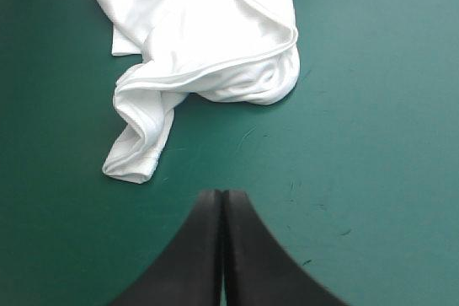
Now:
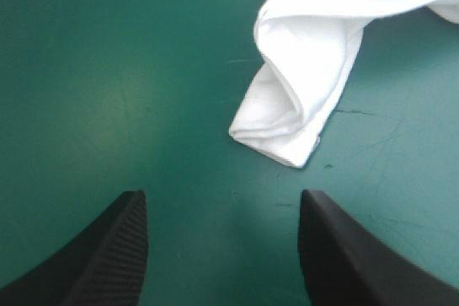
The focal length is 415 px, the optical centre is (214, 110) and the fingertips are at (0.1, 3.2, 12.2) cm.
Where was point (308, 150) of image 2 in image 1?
[152, 168]
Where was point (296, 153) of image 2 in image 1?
[144, 168]
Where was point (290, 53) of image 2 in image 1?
[133, 109]
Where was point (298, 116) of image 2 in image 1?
[142, 140]
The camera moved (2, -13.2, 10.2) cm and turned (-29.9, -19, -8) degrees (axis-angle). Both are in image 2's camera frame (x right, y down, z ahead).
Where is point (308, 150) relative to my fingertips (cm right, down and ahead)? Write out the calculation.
In image 1: (152, 168)
Lens distortion: small
With the camera's turn undone = (152, 168) rotated by (29.9, 19, 8) degrees = (303, -59)
Disparity in y = -59 - 150 = -209 px
Pixels from centre = -59 - 110 = -169 px
Depth = (focal length · move down - pixels from centre · move ahead) / disparity = (415 · (-13.2) - (-169) · 10.2) / (-209) = (-5478 - (-1723.8)) / (-209) = -3754.2 / (-209) = 18.0 cm
Right of the camera = (x - centre x) · depth / focal length = (308 - 214) · 18.0 / 415 = 4.1 cm
Down from the camera = (y - centre y) · depth / focal length = (150 - 110) · 18.0 / 415 = 1.7 cm
Offset = (right, down, depth) - fingertips = (4.1, 1.7, 18.0) - (0.1, 3.2, 12.2) = (4.0, -1.5, 5.8) cm
Between the fingers? no
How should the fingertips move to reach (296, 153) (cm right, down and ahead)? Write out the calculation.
In image 1: (144, 168)
Lens distortion: small
With the camera's turn undone = (144, 168) rotated by (29.9, 19, 8) degrees = (294, -60)
Disparity in y = -60 - 153 = -213 px
Pixels from centre = -60 - 110 = -170 px
Depth = (focal length · move down - pixels from centre · move ahead) / disparity = (415 · (-13.2) - (-170) · 10.2) / (-213) = (-5478 - (-1734)) / (-213) = -3744 / (-213) = 17.6 cm
Right of the camera = (x - centre x) · depth / focal length = (296 - 214) · 17.6 / 415 = 3.5 cm
Down from the camera = (y - centre y) · depth / focal length = (153 - 110) · 17.6 / 415 = 1.8 cm
Offset = (right, down, depth) - fingertips = (3.5, 1.8, 17.6) - (0.1, 3.2, 12.2) = (3.4, -1.4, 5.4) cm
Between the fingers? no
